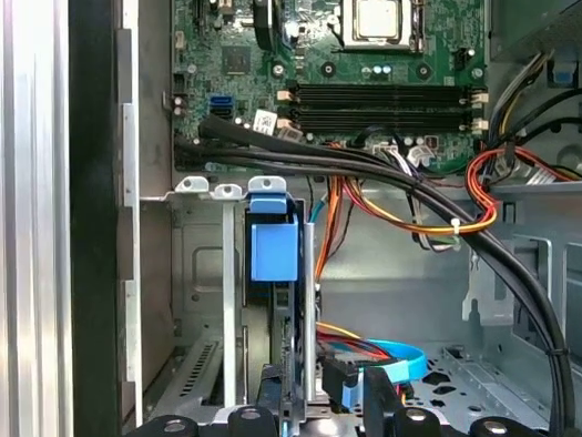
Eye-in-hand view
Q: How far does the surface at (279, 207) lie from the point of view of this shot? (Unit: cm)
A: ~20 centimetres
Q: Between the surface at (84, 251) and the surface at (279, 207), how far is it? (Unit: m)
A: ~0.08 metres
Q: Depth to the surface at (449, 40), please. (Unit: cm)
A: ~34 centimetres
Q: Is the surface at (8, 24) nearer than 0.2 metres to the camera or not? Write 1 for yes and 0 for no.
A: 0
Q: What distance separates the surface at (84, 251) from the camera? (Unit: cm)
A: ~18 centimetres
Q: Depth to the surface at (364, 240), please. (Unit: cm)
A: ~36 centimetres
